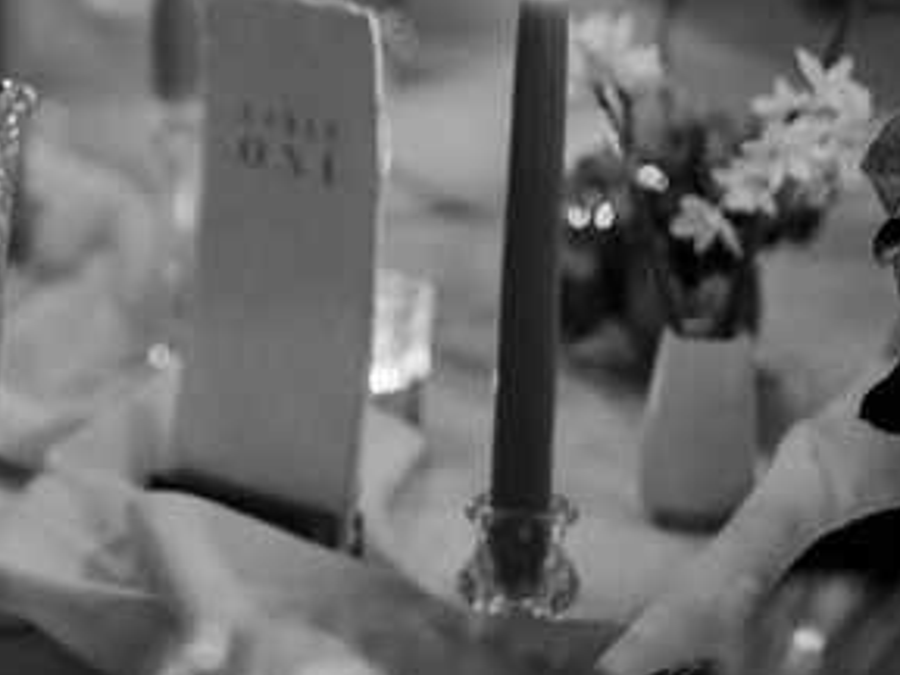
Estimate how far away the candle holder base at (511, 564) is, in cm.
155.8
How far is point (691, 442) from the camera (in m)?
1.740
